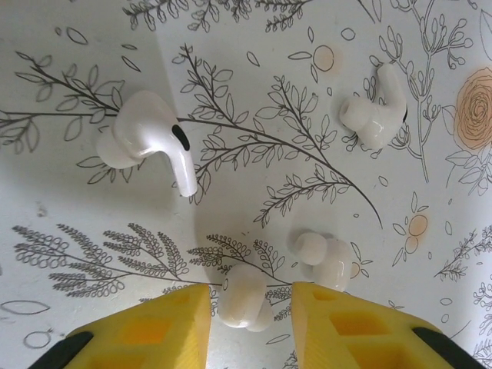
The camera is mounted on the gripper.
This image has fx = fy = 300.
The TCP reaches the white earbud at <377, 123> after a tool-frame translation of 45 mm to the right, 46 mm up and 36 mm forward.
